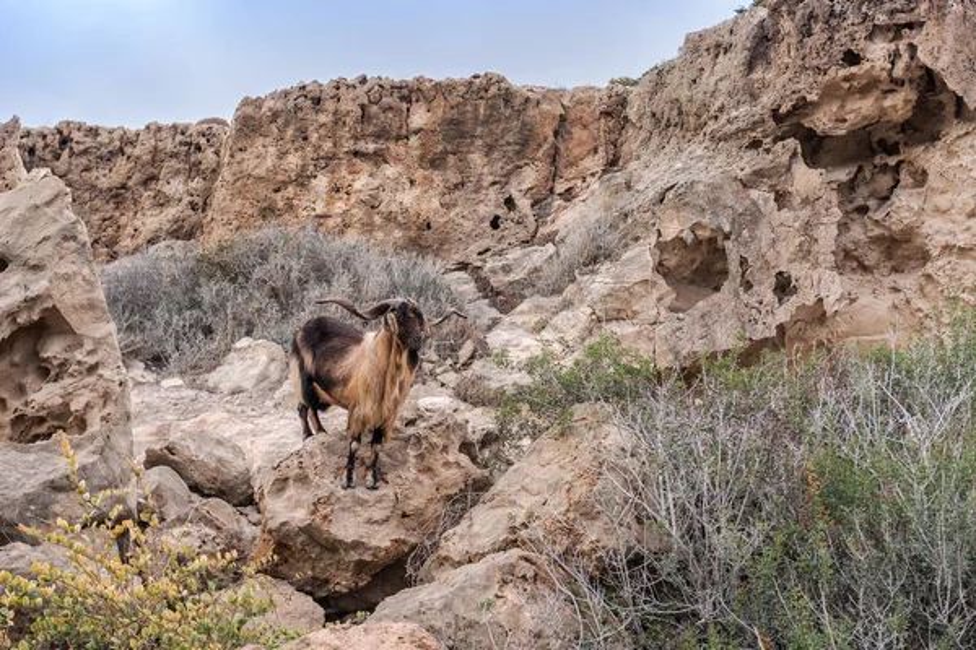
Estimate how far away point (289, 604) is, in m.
4.35
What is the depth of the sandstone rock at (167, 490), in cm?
517.6
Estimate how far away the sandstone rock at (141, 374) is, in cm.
990.6
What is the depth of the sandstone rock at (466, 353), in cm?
938.7
